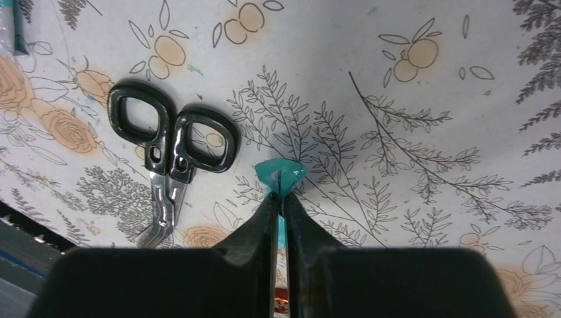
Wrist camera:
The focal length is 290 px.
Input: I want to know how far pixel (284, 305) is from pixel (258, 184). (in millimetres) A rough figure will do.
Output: 116 mm
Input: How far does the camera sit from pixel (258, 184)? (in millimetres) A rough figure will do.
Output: 151 mm
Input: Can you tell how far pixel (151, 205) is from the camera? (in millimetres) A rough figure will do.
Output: 178 mm
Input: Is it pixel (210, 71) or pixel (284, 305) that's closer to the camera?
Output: pixel (210, 71)
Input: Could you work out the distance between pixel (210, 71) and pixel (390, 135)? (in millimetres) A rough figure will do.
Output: 79 mm
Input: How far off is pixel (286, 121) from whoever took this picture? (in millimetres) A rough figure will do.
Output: 124 mm
